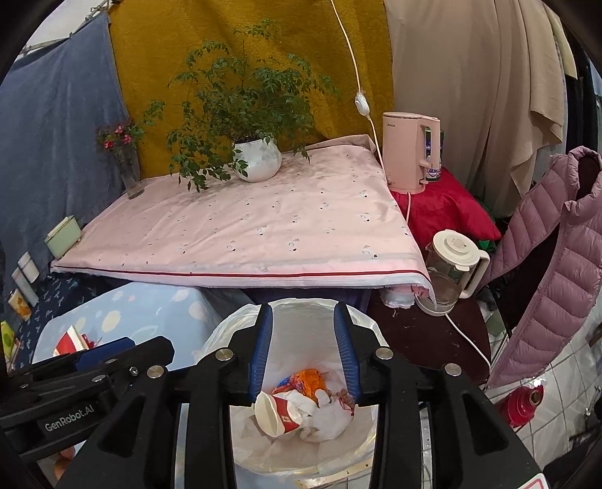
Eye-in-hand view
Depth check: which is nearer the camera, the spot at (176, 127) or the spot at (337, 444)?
the spot at (337, 444)
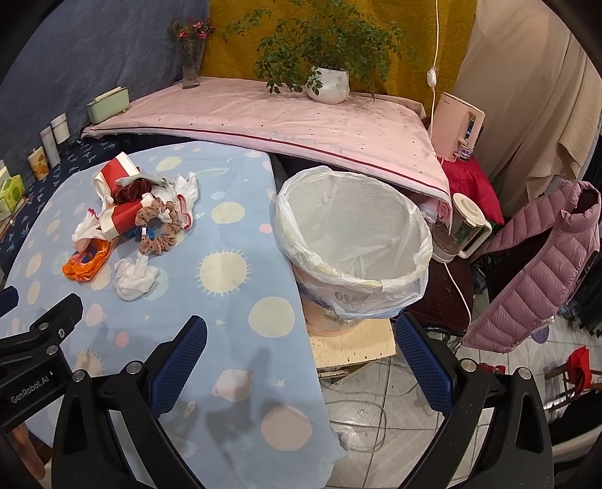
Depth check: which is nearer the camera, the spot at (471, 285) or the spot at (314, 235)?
the spot at (314, 235)
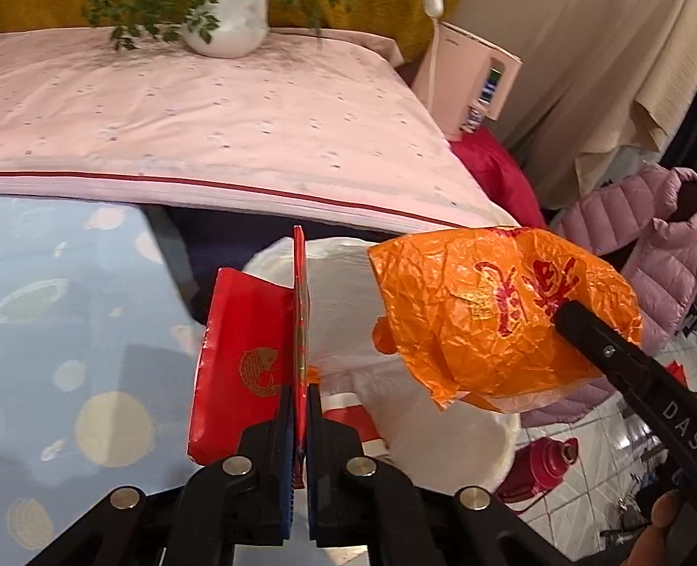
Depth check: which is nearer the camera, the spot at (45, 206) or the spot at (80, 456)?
the spot at (80, 456)
